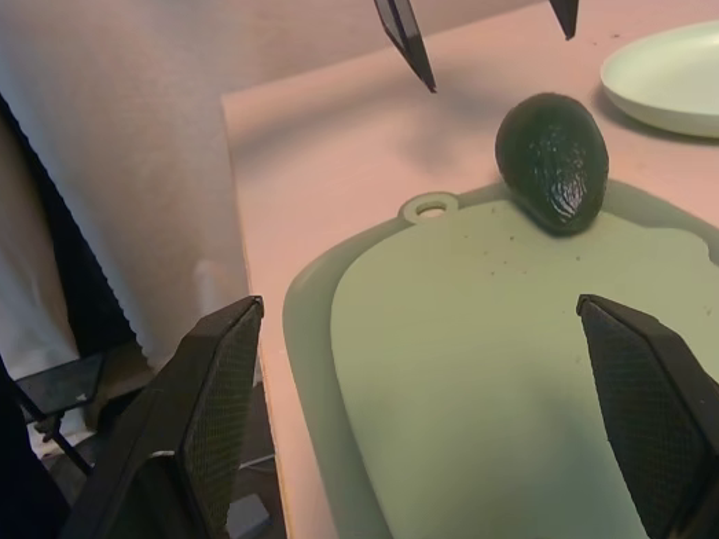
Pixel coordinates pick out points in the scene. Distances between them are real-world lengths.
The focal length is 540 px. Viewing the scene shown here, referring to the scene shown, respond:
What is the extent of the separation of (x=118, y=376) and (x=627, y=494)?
124.2cm

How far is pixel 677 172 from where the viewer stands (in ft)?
1.06

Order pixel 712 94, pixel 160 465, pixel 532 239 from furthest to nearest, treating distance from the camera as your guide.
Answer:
pixel 712 94, pixel 532 239, pixel 160 465

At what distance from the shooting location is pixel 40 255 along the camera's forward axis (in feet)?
3.57

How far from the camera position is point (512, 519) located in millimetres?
175

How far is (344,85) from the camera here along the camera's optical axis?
616mm

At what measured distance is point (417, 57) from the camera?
0.29 metres

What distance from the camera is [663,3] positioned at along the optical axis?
60.7cm

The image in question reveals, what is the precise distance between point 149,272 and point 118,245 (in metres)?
0.08

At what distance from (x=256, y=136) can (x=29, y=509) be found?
17.40 inches

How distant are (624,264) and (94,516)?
25.6cm

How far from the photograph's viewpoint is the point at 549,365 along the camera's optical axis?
0.23 metres

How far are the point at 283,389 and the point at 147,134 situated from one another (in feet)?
2.95

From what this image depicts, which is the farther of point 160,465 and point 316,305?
point 316,305

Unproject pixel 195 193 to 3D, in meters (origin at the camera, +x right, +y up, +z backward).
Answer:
(-0.329, 0.153, -1.100)

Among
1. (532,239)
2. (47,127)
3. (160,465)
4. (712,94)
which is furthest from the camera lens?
(47,127)

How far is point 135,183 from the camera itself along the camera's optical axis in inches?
41.51

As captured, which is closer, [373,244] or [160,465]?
[160,465]

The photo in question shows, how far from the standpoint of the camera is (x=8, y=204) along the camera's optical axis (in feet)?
3.33

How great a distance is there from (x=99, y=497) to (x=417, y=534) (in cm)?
13.4

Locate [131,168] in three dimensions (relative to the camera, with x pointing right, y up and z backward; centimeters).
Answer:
(-43.3, 19.1, -103.9)

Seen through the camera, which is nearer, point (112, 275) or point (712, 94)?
point (712, 94)

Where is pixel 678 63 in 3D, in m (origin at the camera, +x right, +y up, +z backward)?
(0.261, 0.169, -0.436)
